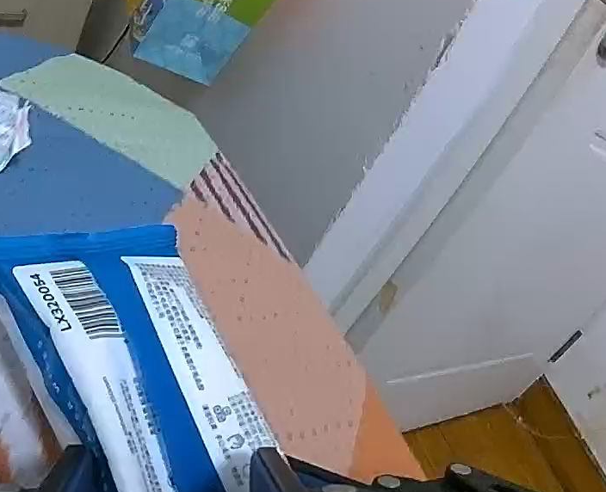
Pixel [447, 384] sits 44.8 inches from the camera.
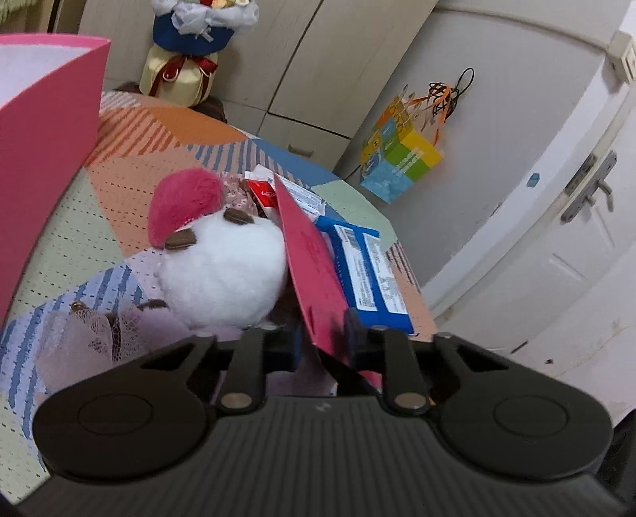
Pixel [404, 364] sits 3.0 inches from the camera.
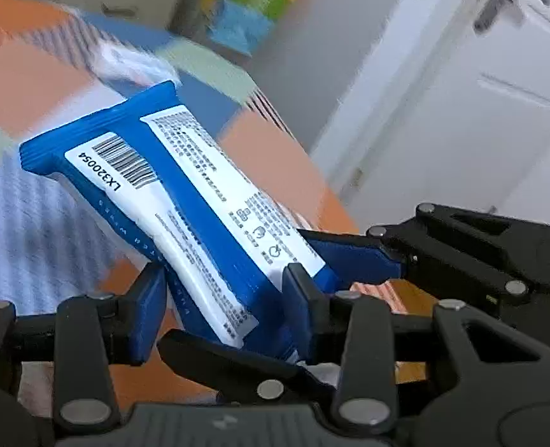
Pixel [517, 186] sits 58.6 inches from the camera.
